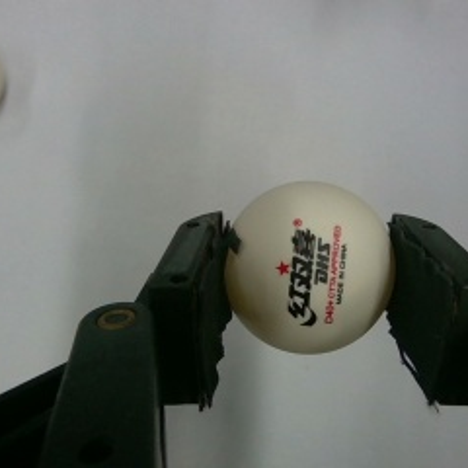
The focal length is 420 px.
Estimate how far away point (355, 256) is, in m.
0.081
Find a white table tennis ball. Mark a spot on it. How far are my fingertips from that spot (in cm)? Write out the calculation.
Where the fingertips would meet: at (303, 262), depth ≈ 11.4 cm
White table tennis ball: at (309, 273), depth ≈ 7.9 cm
Forward = object depth − fingertip depth = 7.9 − 11.4 = -3.5 cm
Right of the fingertips ≈ -0.2 cm
Down from the fingertips ≈ 0.0 cm
Total distance = √(forward² + right² + down²) = √((-3.5)² + (-0.2)² + 0.0²) = 3.5 cm
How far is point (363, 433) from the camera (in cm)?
21.7
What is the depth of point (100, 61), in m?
0.243
